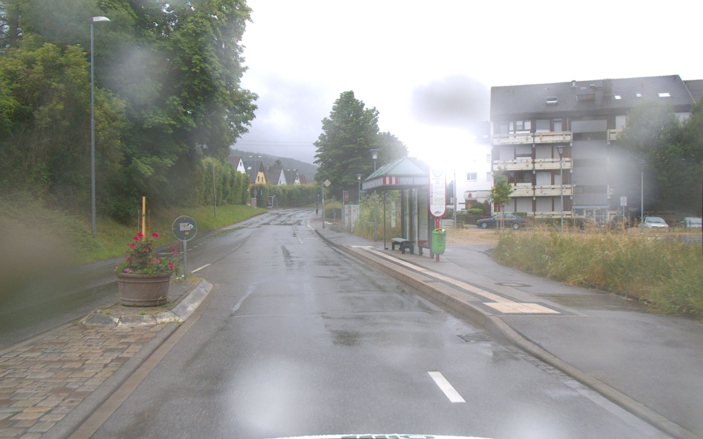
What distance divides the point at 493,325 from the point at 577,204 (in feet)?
195

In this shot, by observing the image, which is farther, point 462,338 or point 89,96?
point 89,96

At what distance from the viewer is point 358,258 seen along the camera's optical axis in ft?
62.5

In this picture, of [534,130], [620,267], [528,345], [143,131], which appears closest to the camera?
[528,345]

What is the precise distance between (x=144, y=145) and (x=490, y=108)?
1785 inches

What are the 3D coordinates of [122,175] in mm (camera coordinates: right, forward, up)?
(-11602, 29268, 1893)

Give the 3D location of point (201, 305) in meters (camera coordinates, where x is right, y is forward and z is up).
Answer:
(-2.62, 9.97, -1.44)

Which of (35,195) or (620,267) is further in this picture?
(35,195)

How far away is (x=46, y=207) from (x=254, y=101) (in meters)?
17.4

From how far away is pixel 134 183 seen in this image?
2977 centimetres

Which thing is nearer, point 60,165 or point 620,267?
point 620,267

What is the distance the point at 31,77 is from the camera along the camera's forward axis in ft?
69.6

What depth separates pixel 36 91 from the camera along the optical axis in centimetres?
2143

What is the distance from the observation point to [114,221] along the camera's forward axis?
28420mm

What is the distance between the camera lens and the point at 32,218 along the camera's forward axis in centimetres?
1989

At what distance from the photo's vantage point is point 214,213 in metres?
56.7

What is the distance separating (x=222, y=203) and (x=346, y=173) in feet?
51.8

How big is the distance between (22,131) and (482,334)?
20.7 metres

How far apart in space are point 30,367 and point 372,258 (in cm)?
1291

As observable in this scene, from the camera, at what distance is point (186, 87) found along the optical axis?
31.2 meters

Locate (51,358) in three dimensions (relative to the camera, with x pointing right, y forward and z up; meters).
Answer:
(-3.18, 6.14, -1.41)

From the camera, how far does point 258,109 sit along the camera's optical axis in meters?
37.7

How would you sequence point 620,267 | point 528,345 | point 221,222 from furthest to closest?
point 221,222 > point 620,267 > point 528,345
